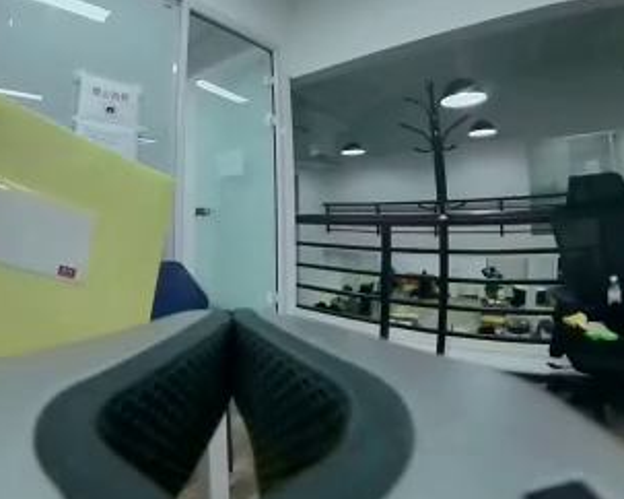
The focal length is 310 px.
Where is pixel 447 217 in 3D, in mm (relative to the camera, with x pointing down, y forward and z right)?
(-153, 1780, 769)

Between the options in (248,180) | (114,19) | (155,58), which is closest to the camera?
(114,19)

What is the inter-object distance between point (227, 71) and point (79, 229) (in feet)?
6.87

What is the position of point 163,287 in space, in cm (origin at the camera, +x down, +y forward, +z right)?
(19.7, 131.9, -64.6)

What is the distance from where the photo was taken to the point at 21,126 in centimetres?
16.1

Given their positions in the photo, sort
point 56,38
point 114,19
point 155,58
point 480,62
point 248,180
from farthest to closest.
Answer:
point 480,62 → point 248,180 → point 155,58 → point 114,19 → point 56,38

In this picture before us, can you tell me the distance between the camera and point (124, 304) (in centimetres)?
25.3

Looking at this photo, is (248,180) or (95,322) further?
(248,180)

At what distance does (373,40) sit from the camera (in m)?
1.97

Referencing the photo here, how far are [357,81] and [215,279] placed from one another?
10.589 feet

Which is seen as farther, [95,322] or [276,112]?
[276,112]

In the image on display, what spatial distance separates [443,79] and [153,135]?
11.919 feet

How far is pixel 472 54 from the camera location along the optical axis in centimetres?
291.1

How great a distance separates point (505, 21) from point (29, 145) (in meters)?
2.42

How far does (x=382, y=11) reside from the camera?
1.89 metres

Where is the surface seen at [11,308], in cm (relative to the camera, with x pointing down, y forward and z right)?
(6.0, 17.0, -21.3)

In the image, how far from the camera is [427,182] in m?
4.99

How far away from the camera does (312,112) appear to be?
4.68 meters

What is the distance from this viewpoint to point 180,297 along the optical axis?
1357 mm

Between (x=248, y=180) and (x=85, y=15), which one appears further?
(x=248, y=180)

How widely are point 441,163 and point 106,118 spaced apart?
5.909 feet

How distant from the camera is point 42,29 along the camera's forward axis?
0.79m

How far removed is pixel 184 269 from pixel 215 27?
1643 millimetres
